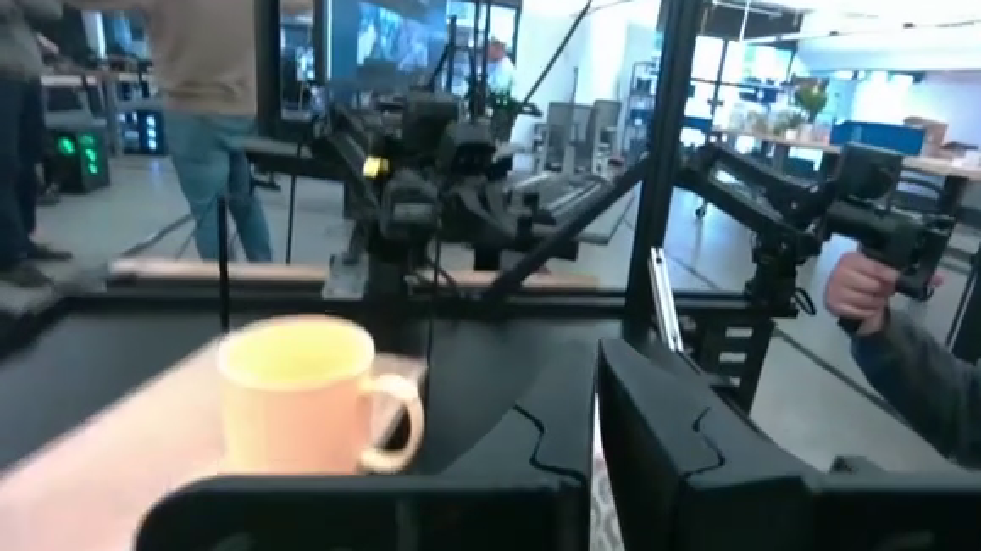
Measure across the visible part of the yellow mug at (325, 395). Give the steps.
Real span ~ 10.4 cm
Edge pixels: (222, 395), (417, 395)
Span in the image = 417 - 222 = 195 px
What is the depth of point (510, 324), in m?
0.737
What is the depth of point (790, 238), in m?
0.858
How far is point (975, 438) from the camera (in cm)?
78.6
